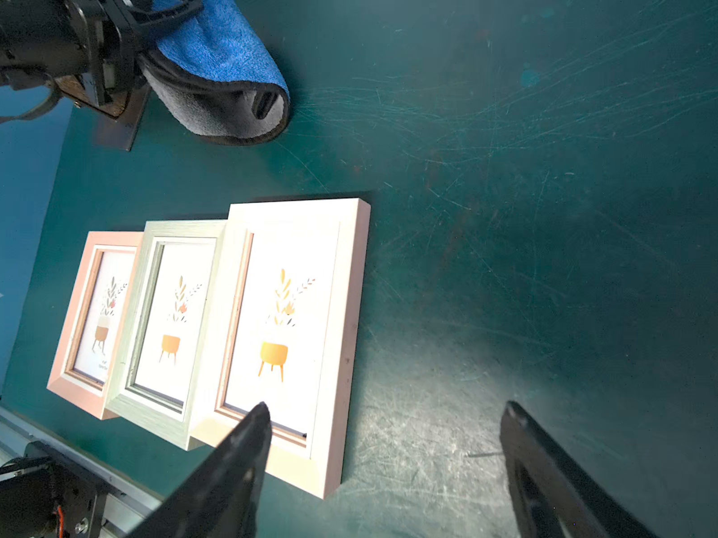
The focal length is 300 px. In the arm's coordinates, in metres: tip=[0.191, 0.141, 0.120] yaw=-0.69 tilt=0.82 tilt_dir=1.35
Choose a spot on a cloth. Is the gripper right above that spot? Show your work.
Cloth: pixel (223, 51)
Going straight down, the gripper lands at: (455, 386)
Gap right in the image ≈ -0.168 m
Gap up in the image ≈ 0.250 m
Image right, in the arm's axes = (cos(yaw), sin(yaw)) = (cos(-0.69), sin(-0.69)) = (0.771, -0.637)
Image up, in the arm's axes = (-sin(yaw), cos(yaw)) = (0.637, 0.771)
Move = gap right * image right + gap up * image up = -0.168 * (0.771, -0.637) + 0.250 * (0.637, 0.771) = (0.030, 0.300) m
Target = tip + move = (0.191, 0.141) + (0.030, 0.300) = (0.221, 0.441) m
Length of the move = sqrt(0.030^2 + 0.300^2) = 0.301 m
Lined up (within 0.02 m)? 0.301 >= 0.02, so no
